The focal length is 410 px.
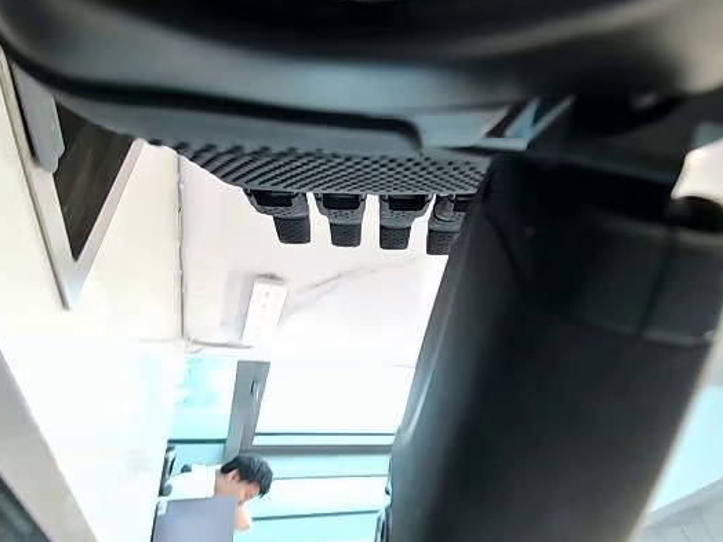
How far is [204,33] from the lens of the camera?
0.143 ft

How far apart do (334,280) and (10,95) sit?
0.798 metres

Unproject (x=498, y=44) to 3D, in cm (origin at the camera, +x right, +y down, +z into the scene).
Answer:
(1.3, -2.2, 4.2)

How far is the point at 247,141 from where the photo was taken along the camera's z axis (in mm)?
64

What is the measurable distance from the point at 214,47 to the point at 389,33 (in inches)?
0.70

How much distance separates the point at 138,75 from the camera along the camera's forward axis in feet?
0.161

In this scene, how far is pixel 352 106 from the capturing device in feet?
0.168

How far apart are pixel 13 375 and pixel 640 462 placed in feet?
0.901

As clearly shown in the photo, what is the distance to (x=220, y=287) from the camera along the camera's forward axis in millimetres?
924

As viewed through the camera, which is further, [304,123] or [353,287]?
[353,287]

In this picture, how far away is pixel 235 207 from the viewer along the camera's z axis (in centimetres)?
80.6

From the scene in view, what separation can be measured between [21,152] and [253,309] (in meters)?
0.777

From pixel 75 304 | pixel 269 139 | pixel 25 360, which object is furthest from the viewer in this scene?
pixel 75 304

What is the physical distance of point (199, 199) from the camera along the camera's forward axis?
30.76 inches

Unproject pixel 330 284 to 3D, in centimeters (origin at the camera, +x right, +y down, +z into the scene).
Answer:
(-7.2, 3.4, 98.4)

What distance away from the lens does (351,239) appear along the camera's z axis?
17.5cm

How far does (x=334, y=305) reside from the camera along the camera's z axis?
3.400 feet

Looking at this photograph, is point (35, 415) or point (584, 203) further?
point (35, 415)

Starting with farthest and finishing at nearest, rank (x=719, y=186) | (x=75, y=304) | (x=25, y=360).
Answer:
(x=719, y=186), (x=75, y=304), (x=25, y=360)

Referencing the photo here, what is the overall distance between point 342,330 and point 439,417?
3.499 feet

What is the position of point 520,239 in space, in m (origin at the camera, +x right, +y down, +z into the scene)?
(0.018, -0.004, 0.046)

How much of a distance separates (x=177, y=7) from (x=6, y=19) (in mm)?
20

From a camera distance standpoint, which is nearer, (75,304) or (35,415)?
(35,415)
